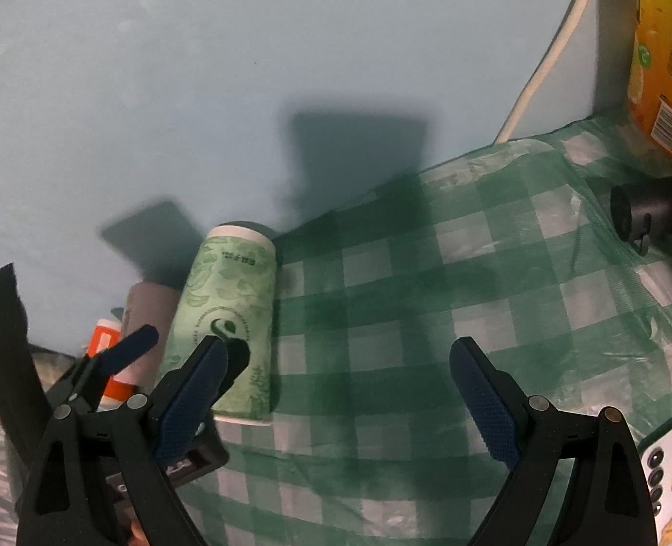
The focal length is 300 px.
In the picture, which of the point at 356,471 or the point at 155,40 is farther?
the point at 356,471

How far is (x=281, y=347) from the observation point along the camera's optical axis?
8.70 inches

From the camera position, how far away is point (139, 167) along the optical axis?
0.485 feet

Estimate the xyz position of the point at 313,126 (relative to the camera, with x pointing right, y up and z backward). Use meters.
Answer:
(-0.013, 0.082, -0.154)

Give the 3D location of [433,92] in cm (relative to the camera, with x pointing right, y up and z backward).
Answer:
(5.5, 10.0, -13.9)

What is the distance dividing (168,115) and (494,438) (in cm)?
19.6

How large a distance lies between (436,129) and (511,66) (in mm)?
66

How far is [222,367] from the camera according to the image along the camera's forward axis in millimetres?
105

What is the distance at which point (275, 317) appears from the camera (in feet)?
0.761

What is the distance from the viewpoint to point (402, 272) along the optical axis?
0.193 meters

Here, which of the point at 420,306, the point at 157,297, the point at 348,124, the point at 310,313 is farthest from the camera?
the point at 157,297

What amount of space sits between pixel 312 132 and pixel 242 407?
0.543 feet

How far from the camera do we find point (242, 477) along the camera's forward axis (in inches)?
7.82

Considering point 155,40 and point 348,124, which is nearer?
point 155,40

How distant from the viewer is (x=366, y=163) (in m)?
0.187

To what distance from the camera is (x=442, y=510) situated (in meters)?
0.129

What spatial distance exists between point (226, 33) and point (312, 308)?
183mm

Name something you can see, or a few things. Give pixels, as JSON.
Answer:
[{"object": "black cylinder", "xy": [666, 207]}]
